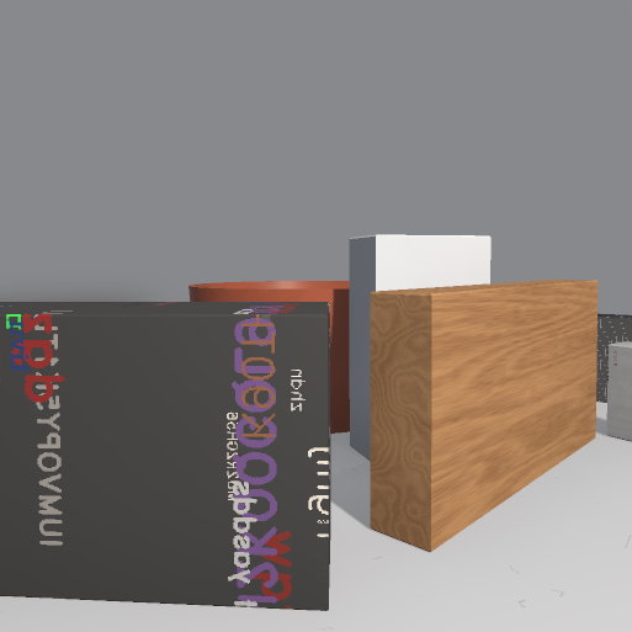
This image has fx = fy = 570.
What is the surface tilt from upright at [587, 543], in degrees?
90 degrees
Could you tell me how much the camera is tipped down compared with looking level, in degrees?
5 degrees
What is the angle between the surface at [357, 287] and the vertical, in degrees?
0 degrees
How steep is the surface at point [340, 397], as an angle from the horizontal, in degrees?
77 degrees
